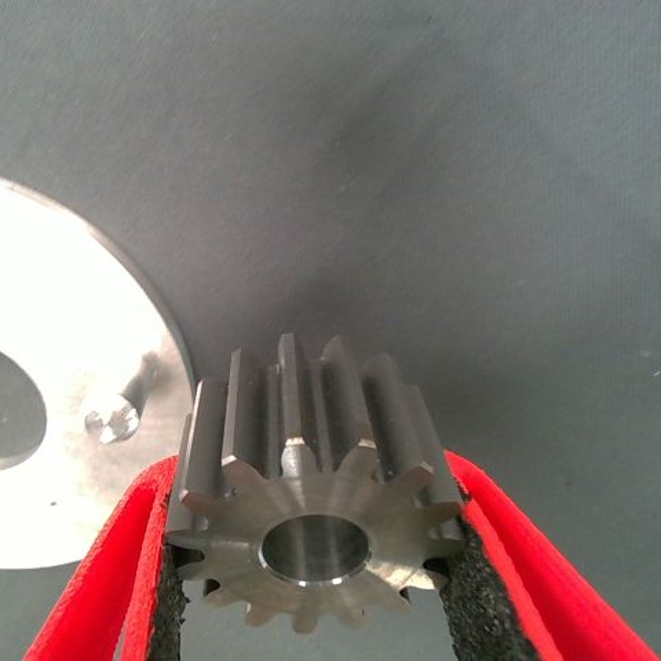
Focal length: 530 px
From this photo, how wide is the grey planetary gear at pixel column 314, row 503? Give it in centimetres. ~4.0cm.
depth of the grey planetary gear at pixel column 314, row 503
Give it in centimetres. ~7.1cm.
